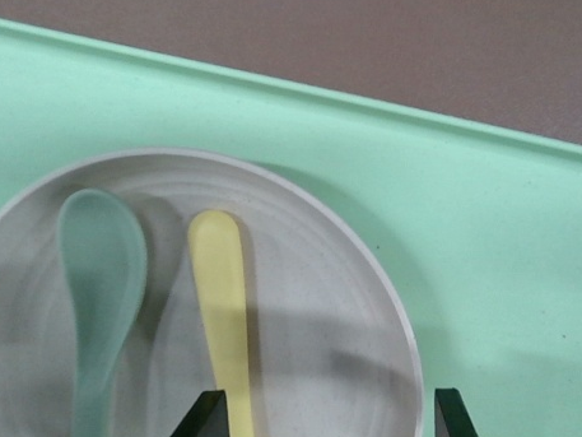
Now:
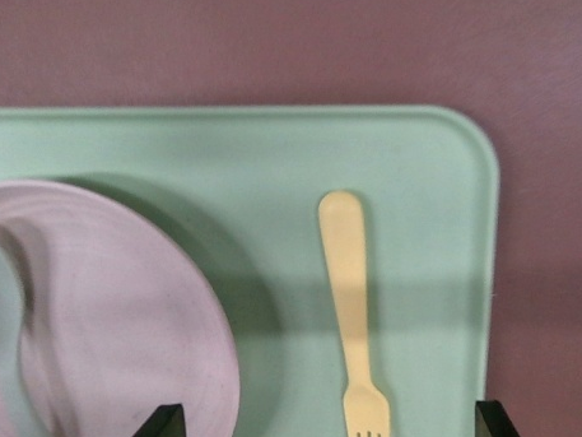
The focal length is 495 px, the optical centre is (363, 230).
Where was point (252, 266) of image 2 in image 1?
[443, 319]
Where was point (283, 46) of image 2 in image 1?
[555, 71]
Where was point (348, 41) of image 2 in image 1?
out of view
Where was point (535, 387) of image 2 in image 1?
out of view
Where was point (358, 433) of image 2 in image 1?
out of view
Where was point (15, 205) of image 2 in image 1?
[168, 182]
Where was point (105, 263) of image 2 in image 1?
[256, 277]
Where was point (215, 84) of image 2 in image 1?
[461, 95]
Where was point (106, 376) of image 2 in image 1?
hidden
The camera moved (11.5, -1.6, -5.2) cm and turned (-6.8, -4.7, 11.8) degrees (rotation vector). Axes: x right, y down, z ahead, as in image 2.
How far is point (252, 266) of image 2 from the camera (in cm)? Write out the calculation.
In image 1: (443, 319)
Lens distortion: small
Without the rotation = (443, 319) rotated by (6.8, 4.7, -11.8) degrees = (495, 238)
Parallax in x = 495 - 252 = 243 px
Pixels from centre = 495 - 363 = 132 px
Depth = (focal length · move right - pixels from centre · move ahead) / parallax = (495 · 11.5 - 132 · (-5.2)) / 243 = (5692.5 - (-686.4)) / 243 = 6378.9 / 243 = 26.3 cm
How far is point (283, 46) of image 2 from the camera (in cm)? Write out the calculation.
In image 1: (555, 71)
Lens distortion: small
Without the rotation = (555, 71) rotated by (6.8, 4.7, -11.8) degrees = (568, -48)
Parallax in x = 568 - 283 = 285 px
Pixels from centre = 568 - 363 = 205 px
Depth = (focal length · move right - pixels from centre · move ahead) / parallax = (495 · 11.5 - 205 · (-5.2)) / 285 = (5692.5 - (-1066)) / 285 = 6758.5 / 285 = 23.7 cm
